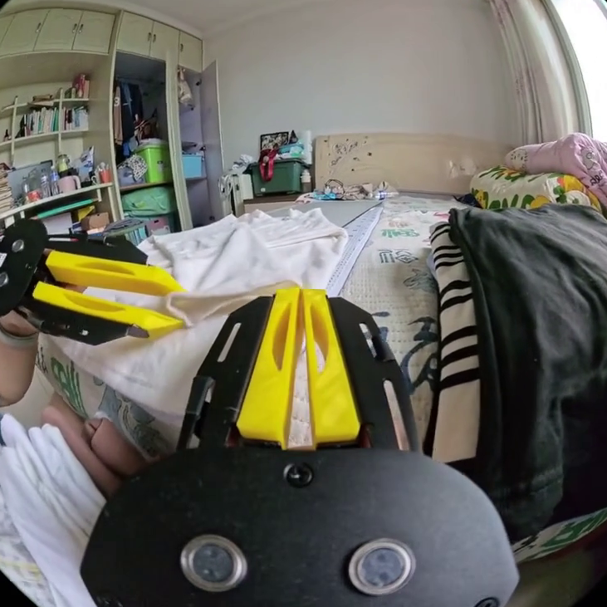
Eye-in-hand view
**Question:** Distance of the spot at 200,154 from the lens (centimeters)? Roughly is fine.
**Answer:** 264 cm

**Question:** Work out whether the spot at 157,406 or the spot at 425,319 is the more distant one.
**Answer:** the spot at 425,319

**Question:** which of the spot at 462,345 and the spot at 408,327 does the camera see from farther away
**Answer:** the spot at 408,327

